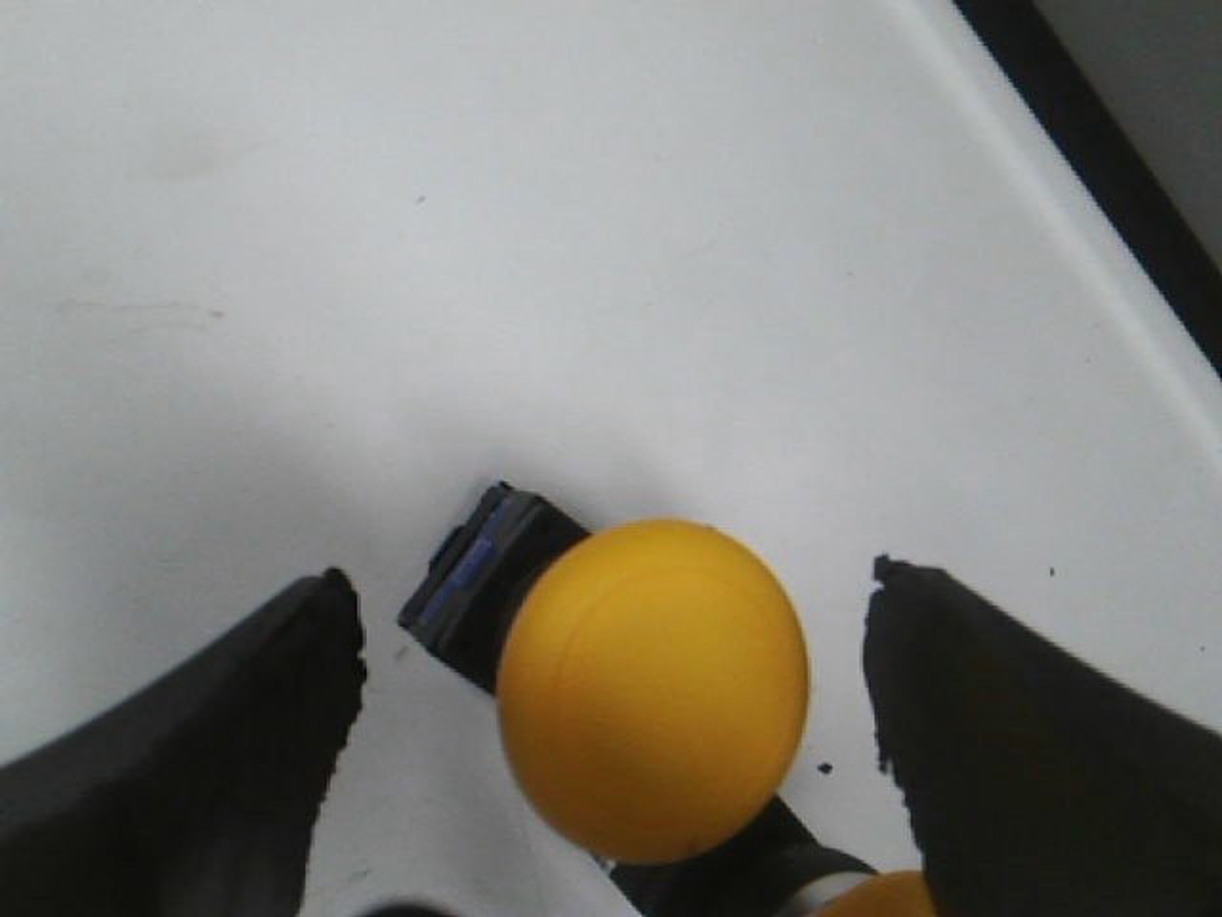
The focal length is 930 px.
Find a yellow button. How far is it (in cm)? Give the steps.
Position in the image: (652, 684)
Edge pixels: (601, 531), (707, 850)
Span in pixels = sqrt((707 - 601)**2 + (850 - 531)**2) = 336 px
True span ~ 3.9 cm
Distance = focal length * true span / span in pixels = 930 * 3.9 / 336 = 10.8 cm
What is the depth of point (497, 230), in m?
0.185
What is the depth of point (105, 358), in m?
0.160
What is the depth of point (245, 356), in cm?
16.8
